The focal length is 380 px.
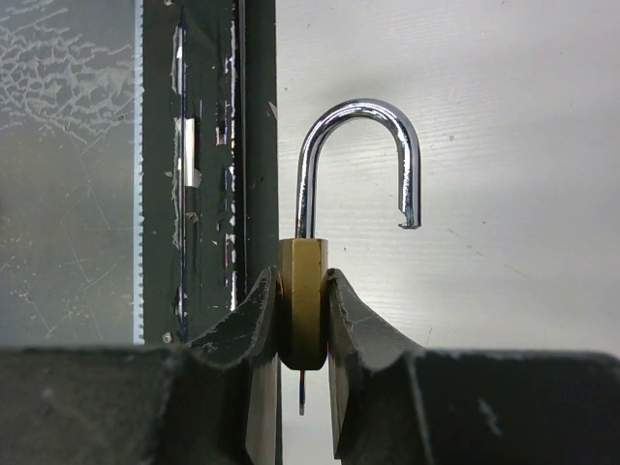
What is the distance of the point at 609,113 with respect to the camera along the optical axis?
256mm

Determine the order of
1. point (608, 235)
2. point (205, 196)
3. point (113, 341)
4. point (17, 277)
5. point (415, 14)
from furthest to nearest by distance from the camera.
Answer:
1. point (17, 277)
2. point (113, 341)
3. point (205, 196)
4. point (415, 14)
5. point (608, 235)

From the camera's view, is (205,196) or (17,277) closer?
(205,196)

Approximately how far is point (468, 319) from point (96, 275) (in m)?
0.388

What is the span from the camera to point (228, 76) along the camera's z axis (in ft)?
1.216

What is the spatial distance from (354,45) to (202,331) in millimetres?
299

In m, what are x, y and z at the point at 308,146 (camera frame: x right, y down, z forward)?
(0.000, -0.028, 0.120)

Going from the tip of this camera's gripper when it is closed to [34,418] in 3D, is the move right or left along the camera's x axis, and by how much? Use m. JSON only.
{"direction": "left", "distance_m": 0.021}

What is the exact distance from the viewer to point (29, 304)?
0.467 meters

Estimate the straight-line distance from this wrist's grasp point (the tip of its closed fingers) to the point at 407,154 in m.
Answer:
0.065

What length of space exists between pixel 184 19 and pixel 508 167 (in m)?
0.344

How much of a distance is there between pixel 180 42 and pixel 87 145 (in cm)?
16.5

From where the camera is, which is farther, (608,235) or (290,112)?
(290,112)

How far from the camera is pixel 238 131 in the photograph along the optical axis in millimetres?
370

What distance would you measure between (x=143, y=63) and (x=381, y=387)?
17.92 inches

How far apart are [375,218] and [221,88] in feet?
0.662

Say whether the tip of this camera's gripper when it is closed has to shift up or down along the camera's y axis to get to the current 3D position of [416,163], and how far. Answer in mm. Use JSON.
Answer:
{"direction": "up", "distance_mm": 37}

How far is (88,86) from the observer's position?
1.438 ft

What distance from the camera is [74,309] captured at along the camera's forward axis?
43.7 cm

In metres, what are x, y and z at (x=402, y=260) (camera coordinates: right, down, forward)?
(0.075, 0.021, 0.305)

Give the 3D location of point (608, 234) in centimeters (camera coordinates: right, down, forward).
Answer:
(20.3, 0.1, 25.4)

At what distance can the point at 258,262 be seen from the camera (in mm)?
362

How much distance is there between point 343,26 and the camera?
1.079 feet

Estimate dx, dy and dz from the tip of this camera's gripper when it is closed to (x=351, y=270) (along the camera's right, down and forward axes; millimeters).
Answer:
(37, 14, 171)

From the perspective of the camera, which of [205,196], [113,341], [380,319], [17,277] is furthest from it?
[17,277]

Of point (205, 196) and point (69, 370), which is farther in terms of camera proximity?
point (205, 196)

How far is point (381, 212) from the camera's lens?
0.312 meters
